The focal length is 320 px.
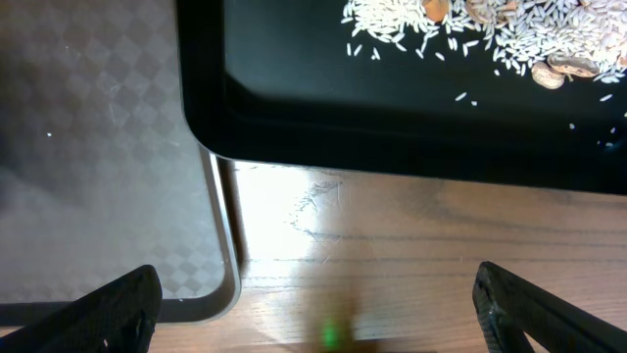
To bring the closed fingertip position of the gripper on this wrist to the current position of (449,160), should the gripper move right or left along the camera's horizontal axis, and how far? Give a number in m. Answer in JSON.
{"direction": "right", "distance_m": 0.082}

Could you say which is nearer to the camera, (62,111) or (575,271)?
(62,111)

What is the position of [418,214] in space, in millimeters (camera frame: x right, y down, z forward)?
(78, 28, 228)

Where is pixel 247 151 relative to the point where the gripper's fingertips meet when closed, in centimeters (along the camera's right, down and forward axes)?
(-3.4, -4.8, 7.6)

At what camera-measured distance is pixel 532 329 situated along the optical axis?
6.7cm

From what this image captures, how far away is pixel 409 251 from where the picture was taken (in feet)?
0.796

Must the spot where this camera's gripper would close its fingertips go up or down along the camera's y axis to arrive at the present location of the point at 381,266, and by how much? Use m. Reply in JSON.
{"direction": "down", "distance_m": 0.037}

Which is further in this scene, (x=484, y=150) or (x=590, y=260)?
(x=590, y=260)

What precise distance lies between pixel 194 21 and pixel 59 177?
5.89 inches

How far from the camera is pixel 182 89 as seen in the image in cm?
14.6

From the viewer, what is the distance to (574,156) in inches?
7.92

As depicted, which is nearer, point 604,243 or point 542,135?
point 542,135

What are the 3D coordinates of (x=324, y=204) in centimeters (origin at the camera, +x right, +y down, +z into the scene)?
(1.0, 2.1, 22.4)

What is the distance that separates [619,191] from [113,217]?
1.047ft

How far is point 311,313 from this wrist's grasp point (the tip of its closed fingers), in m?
0.196

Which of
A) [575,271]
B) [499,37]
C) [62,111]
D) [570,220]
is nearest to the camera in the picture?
[499,37]

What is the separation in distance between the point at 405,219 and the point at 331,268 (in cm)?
6.9

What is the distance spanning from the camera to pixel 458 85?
0.606 ft

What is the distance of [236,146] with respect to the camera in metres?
0.174

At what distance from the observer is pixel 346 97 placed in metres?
0.188

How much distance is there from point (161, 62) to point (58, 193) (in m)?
0.124

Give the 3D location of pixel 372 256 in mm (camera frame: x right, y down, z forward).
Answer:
(48, 63, 245)

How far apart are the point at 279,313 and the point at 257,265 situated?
5.5 centimetres

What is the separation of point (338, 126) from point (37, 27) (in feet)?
0.573

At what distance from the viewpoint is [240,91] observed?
7.36 inches

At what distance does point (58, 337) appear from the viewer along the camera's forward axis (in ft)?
0.199

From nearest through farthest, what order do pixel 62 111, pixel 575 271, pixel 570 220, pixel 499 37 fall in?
pixel 499 37
pixel 62 111
pixel 570 220
pixel 575 271
